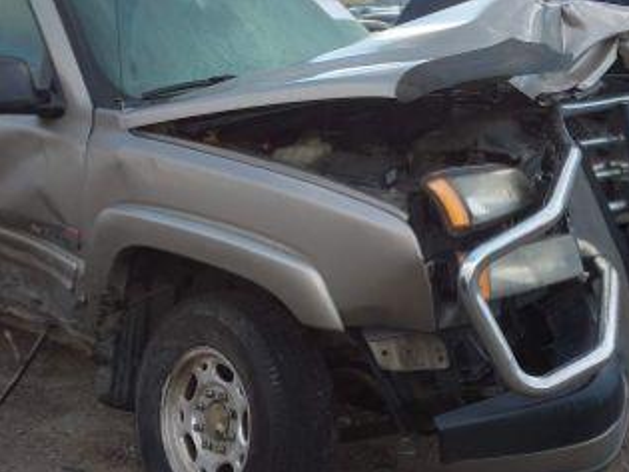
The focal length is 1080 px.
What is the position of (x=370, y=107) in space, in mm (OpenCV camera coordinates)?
(168, -393, 3341)

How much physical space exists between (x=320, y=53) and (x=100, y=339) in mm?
1543

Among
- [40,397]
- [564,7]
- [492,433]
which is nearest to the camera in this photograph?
[492,433]

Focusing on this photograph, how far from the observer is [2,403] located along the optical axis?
469 centimetres

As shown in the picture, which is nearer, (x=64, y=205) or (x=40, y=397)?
(x=64, y=205)

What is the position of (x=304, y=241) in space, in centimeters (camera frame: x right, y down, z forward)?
(-3, 1, 311)

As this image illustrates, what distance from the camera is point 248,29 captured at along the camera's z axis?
14.3 ft

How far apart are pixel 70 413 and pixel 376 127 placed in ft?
6.57

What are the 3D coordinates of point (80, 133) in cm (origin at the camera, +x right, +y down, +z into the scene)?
(-81, -36, 372)

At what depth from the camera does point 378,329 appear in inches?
121

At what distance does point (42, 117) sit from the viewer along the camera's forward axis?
3788mm

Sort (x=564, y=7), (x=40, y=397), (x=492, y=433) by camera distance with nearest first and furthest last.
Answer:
(x=492, y=433), (x=564, y=7), (x=40, y=397)

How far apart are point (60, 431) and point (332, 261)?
6.25 feet

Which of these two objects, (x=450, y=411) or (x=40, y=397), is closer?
(x=450, y=411)

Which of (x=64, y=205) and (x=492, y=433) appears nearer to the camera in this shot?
(x=492, y=433)

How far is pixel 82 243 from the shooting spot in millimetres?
3764

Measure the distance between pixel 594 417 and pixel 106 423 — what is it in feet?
7.34

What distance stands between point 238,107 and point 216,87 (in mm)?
597

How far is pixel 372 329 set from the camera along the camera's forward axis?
308 centimetres

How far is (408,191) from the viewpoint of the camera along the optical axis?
3.19m

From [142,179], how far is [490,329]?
1265 millimetres

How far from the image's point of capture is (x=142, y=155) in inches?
138

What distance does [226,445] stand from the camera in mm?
3460
